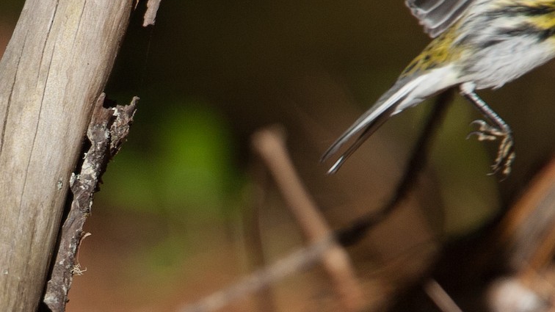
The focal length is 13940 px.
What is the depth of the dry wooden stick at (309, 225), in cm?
391.5
